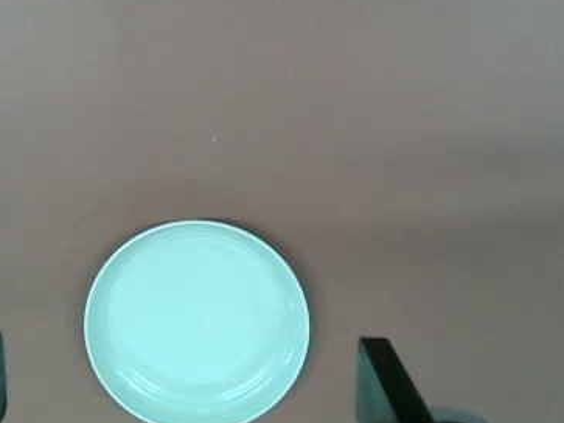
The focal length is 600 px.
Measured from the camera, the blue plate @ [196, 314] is 54.8 cm away.
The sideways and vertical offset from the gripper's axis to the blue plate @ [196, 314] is 1.3 cm left and 15.1 cm down.
